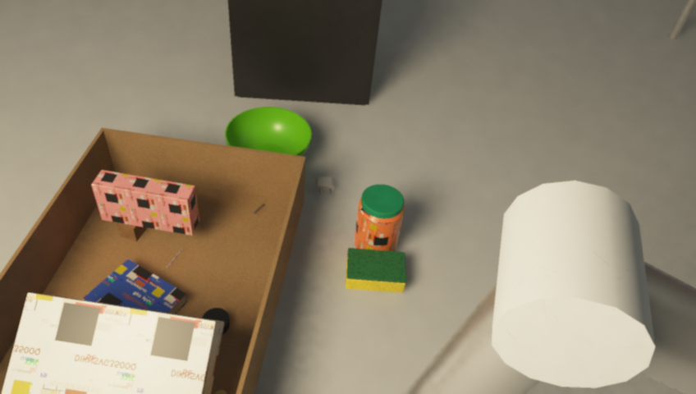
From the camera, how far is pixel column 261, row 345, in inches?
Around 35.1 inches.
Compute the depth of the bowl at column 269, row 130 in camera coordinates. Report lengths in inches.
Around 51.9 inches.
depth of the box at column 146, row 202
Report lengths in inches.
Around 39.9 inches.
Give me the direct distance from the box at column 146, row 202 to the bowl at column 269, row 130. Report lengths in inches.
Around 15.2 inches.
